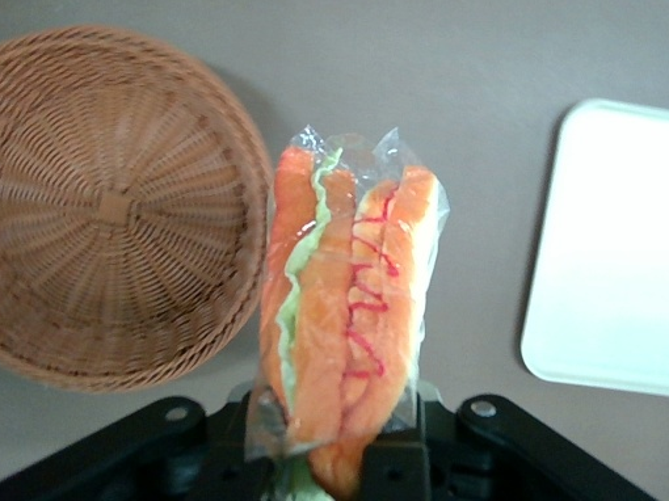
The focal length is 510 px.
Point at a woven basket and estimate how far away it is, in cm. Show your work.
Location: (113, 165)
Opposite edges: (114, 29), (114, 390)
Apparent size = 390 - 29 = 361 px
Real size ~ 28.8 cm
Distance from the camera = focal length * real size / apparent size = 510 * 28.8 / 361 = 40.7 cm
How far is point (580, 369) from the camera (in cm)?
48.7
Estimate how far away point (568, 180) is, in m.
0.47
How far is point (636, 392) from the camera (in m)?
0.49
